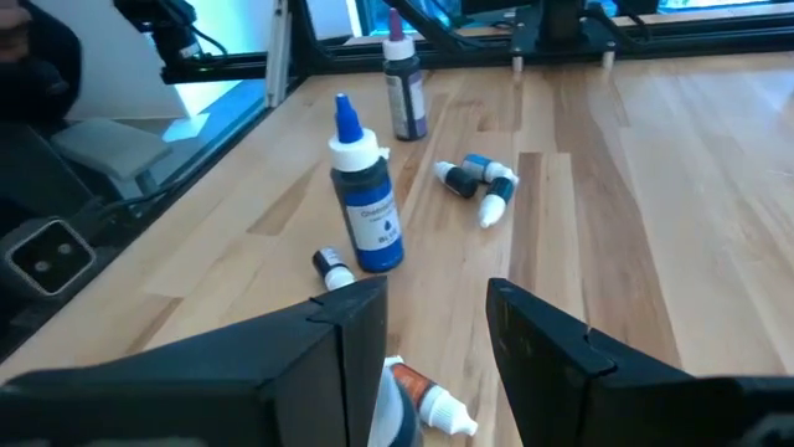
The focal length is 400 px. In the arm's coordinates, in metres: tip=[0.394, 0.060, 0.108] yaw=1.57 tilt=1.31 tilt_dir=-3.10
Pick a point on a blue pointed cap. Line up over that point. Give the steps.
Blue pointed cap: at (349, 128)
Going straight down, the gripper lands: below the image
Offset right in the image ≈ -0.041 m
Offset up in the image ≈ 0.129 m
Image right, in the arm's axes = (cos(yaw), sin(yaw)) = (cos(1.57), sin(1.57)) = (0.001, 1.000)
Image up, in the arm's axes = (-sin(yaw), cos(yaw)) = (-1.000, 0.001)
Move = offset right × image right + offset up × image up = -0.041 × (0.001, 1.000) + 0.129 × (-1.000, 0.001) = (-0.129, -0.041) m
New position = tip + move = (0.394, 0.060) + (-0.129, -0.041) = (0.265, 0.019) m
Length of the move = √((-0.129)² + (-0.041)²) = 0.135 m
Already lined up (within 0.02 m)? 0.135 ≥ 0.02, so no
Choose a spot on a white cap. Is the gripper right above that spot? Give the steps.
White cap: at (491, 206)
Going straight down, the gripper lands: below the image
Offset right in the image ≈ 0.039 m
Offset up in the image ≈ 0.167 m
Image right, in the arm's axes = (cos(yaw), sin(yaw)) = (cos(1.57), sin(1.57)) = (0.001, 1.000)
Image up, in the arm's axes = (-sin(yaw), cos(yaw)) = (-1.000, 0.001)
Move = offset right × image right + offset up × image up = 0.039 × (0.001, 1.000) + 0.167 × (-1.000, 0.001) = (-0.167, 0.039) m
New position = tip + move = (0.394, 0.060) + (-0.167, 0.039) = (0.227, 0.099) m
Length of the move = √((-0.167)² + 0.039²) = 0.171 m
Lined up (within 0.02 m)? 0.171 ≥ 0.02, so no
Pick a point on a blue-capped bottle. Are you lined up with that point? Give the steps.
Blue-capped bottle: at (360, 169)
Going straight down, the gripper lands: below the image
Offset right in the image ≈ -0.039 m
Offset up in the image ≈ 0.121 m
Image right, in the arm's axes = (cos(yaw), sin(yaw)) = (cos(1.57), sin(1.57)) = (0.001, 1.000)
Image up, in the arm's axes = (-sin(yaw), cos(yaw)) = (-1.000, 0.001)
Move = offset right × image right + offset up × image up = -0.039 × (0.001, 1.000) + 0.121 × (-1.000, 0.001) = (-0.121, -0.039) m
New position = tip + move = (0.394, 0.060) + (-0.121, -0.039) = (0.273, 0.021) m
Length of the move = √((-0.121)² + (-0.039)²) = 0.127 m
Lined up (within 0.02 m)? 0.127 ≥ 0.02, so no
